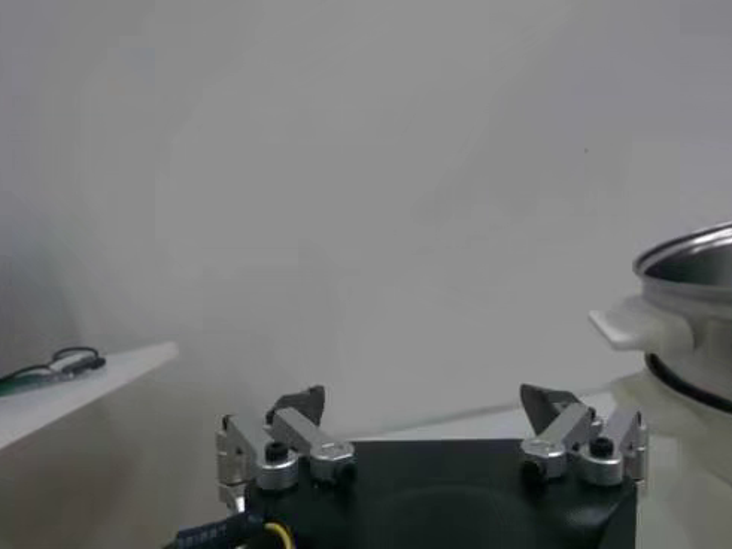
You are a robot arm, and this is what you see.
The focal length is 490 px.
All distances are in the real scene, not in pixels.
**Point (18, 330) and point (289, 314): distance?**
44.3cm

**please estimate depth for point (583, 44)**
59.5cm

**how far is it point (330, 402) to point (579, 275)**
39.6cm

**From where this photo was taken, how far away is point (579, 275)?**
63.8cm

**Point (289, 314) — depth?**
71.6cm

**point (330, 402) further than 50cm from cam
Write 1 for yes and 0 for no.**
1

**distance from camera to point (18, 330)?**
79.7cm

